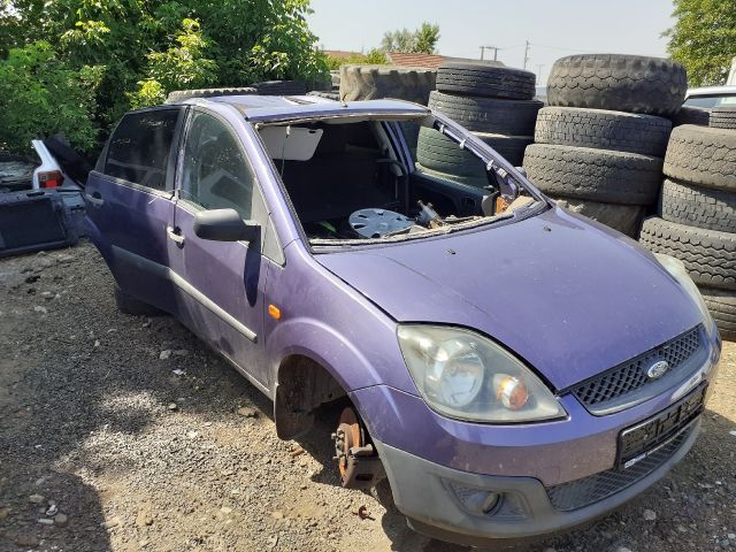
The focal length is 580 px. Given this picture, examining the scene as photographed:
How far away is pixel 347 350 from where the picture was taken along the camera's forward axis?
6.68 ft

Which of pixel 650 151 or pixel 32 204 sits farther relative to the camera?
pixel 32 204

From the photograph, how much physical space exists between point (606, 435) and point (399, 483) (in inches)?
26.7

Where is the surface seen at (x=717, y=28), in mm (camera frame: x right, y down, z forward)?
(14019, -9954, 23328)

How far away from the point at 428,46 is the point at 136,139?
5657 centimetres

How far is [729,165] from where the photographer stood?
382cm

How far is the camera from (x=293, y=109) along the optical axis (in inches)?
118

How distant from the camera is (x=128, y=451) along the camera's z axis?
9.21 feet

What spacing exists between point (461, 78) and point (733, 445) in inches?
151

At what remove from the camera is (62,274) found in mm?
5125

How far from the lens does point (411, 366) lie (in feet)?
6.19

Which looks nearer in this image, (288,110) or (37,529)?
(37,529)

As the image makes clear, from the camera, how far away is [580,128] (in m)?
4.56

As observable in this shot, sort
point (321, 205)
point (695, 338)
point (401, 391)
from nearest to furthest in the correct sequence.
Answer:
point (401, 391) < point (695, 338) < point (321, 205)

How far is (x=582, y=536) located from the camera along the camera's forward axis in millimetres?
2326

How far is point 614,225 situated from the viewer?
4578 mm

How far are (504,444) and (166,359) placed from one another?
2.57 metres

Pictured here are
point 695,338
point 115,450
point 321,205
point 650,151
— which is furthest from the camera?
point 650,151

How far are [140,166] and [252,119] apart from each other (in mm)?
1159

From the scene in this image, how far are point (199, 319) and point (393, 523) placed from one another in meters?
1.49

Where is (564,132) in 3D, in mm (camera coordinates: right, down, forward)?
(1567, -1144, 4641)

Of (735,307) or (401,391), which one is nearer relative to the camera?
(401,391)

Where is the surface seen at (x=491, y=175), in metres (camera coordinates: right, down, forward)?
(0.73, -0.59, 3.43)
